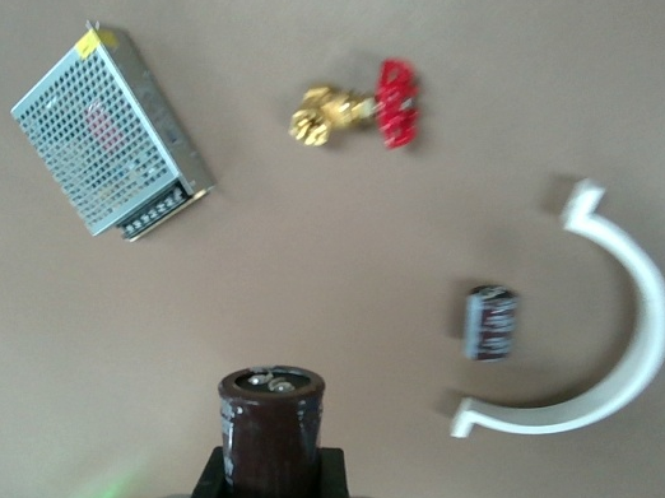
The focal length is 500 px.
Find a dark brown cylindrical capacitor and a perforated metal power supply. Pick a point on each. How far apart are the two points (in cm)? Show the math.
Dark brown cylindrical capacitor: at (270, 403), depth: about 13.2 cm
Perforated metal power supply: at (97, 119), depth: about 34.9 cm
Difference in the image plane: about 21.2 cm
Depth difference = 34.9 - 13.2 = 21.7 cm
Total distance = sqrt(difference in the image plane^2 + depth difference^2) = sqrt(21.2^2 + 21.7^2) = 30.3 cm
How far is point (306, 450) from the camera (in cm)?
13.9
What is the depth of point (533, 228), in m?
0.325
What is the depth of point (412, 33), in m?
0.302
